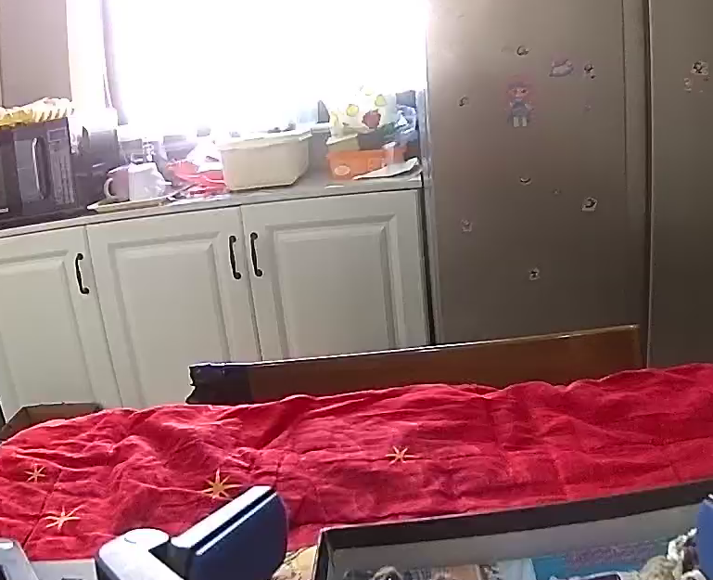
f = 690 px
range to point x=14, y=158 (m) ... 1.756
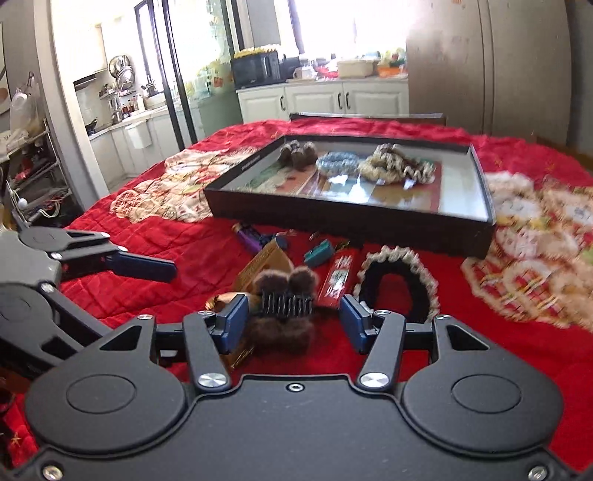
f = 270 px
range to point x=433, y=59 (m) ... 1.005
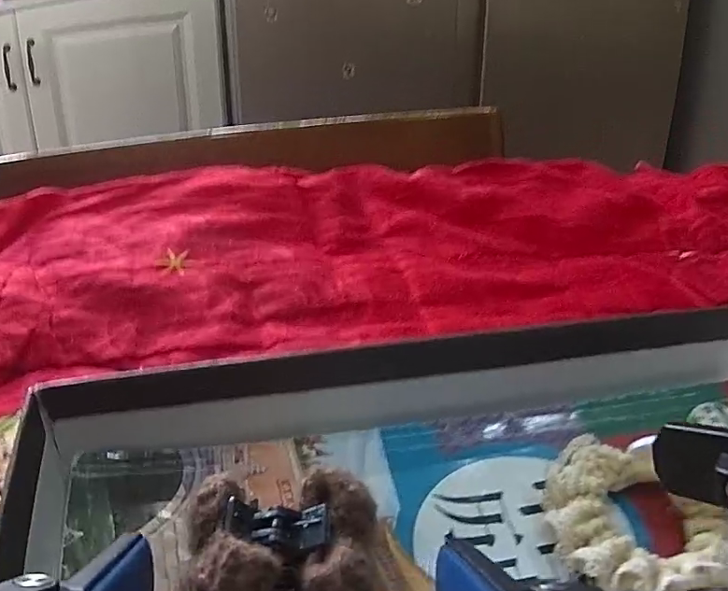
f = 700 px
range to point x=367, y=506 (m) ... 0.181
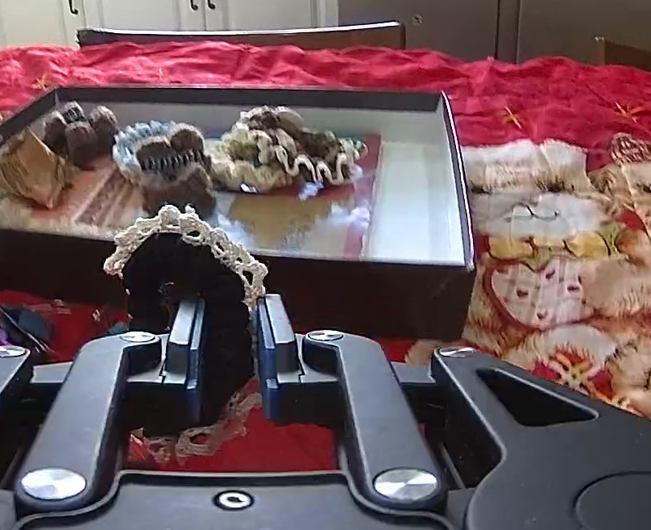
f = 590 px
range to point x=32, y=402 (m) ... 0.080
